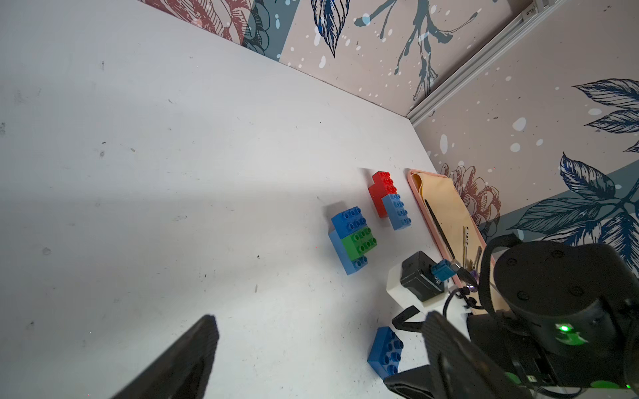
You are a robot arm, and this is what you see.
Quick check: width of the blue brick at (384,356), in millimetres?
38 millimetres

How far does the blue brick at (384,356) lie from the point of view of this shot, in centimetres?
28.0 centimetres

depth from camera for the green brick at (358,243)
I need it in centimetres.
32.0 centimetres

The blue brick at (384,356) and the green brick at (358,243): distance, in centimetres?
13.4 centimetres

